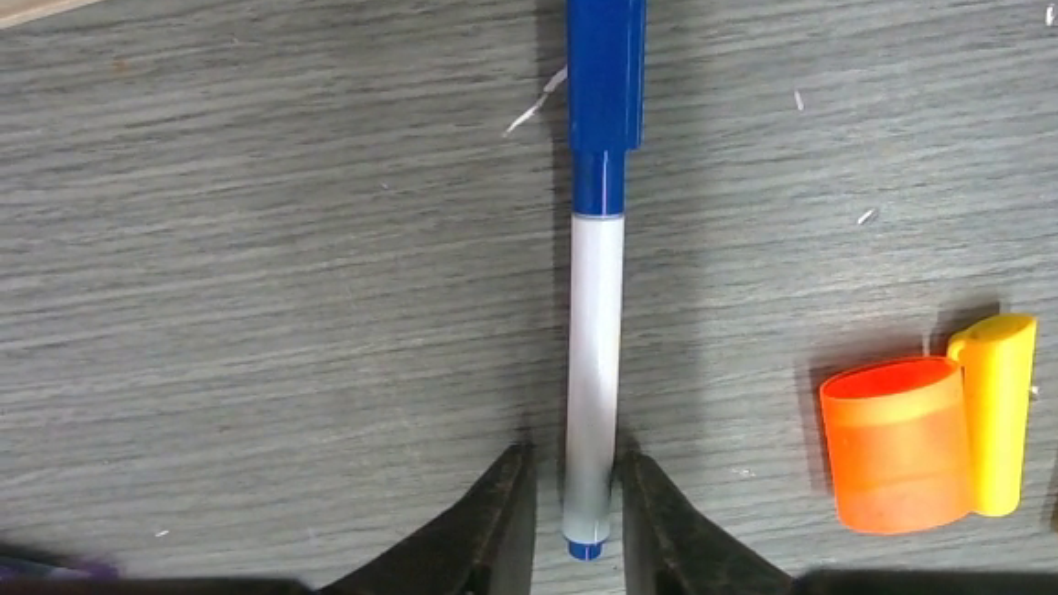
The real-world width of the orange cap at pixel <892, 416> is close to 2.5cm.
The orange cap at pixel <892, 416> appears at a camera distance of 13.3cm.
